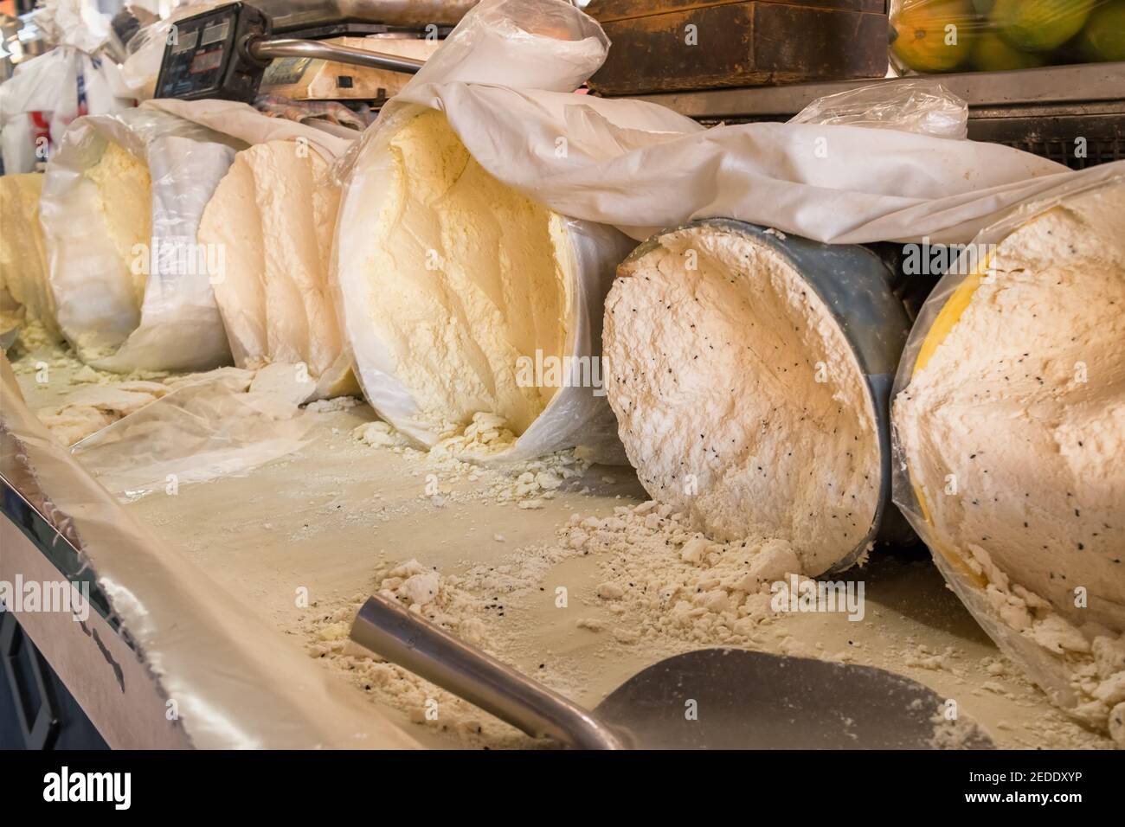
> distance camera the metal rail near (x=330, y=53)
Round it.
51 inches.
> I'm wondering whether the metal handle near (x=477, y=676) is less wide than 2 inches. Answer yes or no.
Yes.
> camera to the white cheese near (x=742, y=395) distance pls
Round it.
32 inches.
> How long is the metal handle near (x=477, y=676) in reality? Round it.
5 inches.
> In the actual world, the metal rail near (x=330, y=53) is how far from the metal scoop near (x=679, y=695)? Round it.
33 inches.
